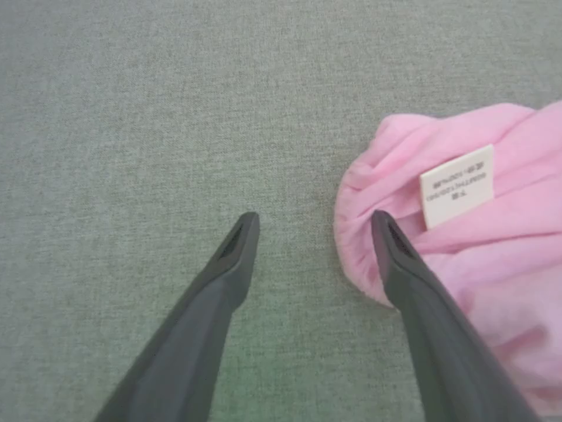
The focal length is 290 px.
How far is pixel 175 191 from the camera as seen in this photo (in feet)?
0.45

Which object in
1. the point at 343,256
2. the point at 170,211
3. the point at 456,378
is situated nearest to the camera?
the point at 456,378

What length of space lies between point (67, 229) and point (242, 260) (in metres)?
0.10

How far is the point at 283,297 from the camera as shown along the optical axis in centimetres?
11.7

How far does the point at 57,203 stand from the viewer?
144mm

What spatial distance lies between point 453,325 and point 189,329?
0.06 meters

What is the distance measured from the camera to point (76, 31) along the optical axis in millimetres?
189

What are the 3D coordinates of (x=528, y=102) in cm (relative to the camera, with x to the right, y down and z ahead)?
(12.3, -5.4, 12.9)

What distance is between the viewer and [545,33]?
14.3cm

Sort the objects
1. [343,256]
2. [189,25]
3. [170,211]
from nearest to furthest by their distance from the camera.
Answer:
[343,256], [170,211], [189,25]

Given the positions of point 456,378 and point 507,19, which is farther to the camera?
point 507,19

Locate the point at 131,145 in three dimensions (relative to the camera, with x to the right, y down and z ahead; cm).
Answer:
(-7.5, -3.3, 14.8)

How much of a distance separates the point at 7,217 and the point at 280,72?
156mm

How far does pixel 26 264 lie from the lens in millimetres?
137

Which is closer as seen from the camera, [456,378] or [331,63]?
[456,378]

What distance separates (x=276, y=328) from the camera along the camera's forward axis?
4.50 inches

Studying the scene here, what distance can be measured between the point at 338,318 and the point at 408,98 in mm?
110

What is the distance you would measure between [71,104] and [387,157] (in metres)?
0.17

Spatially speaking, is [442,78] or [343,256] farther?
[442,78]

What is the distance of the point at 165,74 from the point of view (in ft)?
0.53

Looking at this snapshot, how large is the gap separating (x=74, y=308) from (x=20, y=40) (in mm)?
198

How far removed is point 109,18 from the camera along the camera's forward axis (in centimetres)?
18.8

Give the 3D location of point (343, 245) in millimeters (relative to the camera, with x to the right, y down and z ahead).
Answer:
(25, 14, 114)
